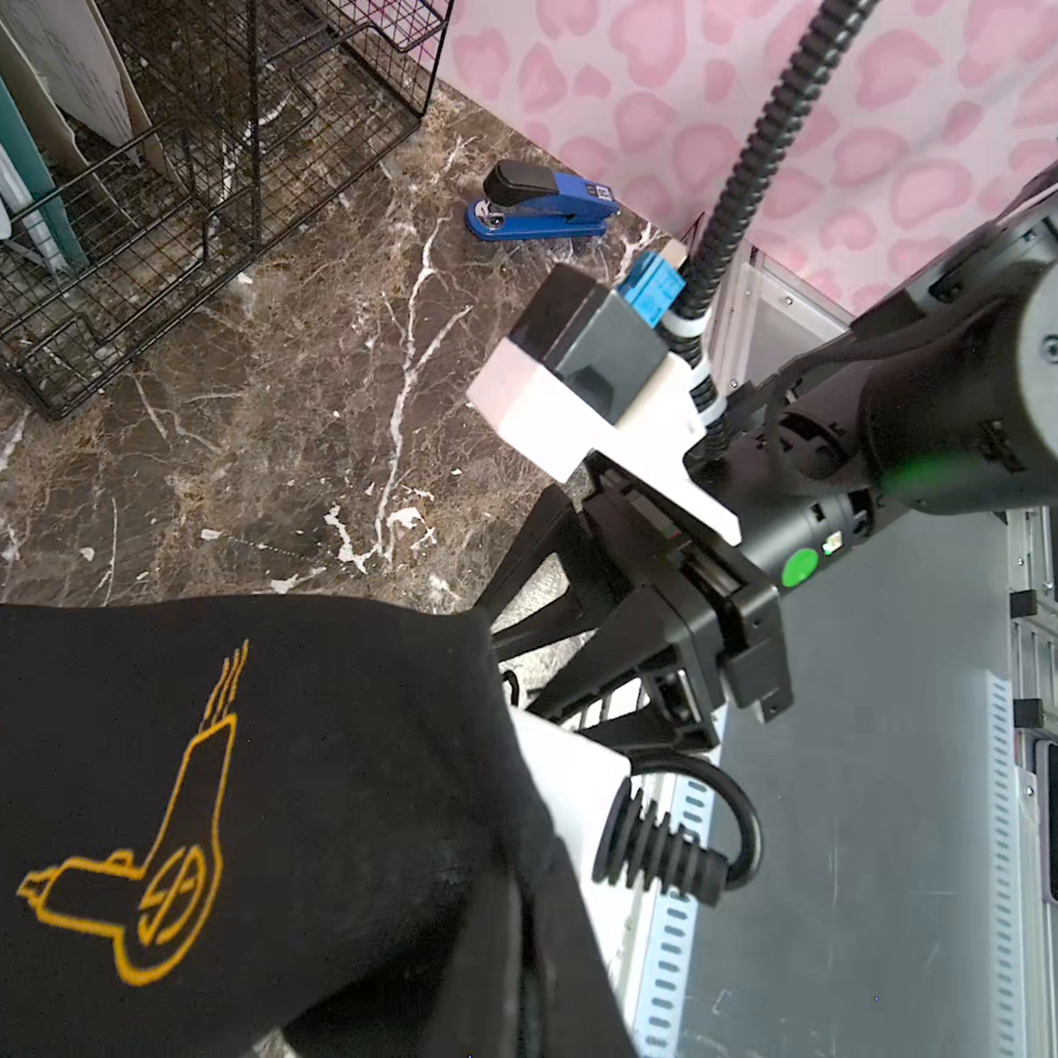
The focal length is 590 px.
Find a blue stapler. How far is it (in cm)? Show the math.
Pixel: (539, 203)
Edges: (474, 201), (617, 201)
Size in the image = 617 − 474 = 143 px
True size ≈ 14.0 cm
Distance = focal length × true size / size in the image = 590 × 14.0 / 143 = 57.8 cm
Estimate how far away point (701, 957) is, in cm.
45.2
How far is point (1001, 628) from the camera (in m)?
0.690
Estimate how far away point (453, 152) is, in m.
0.568
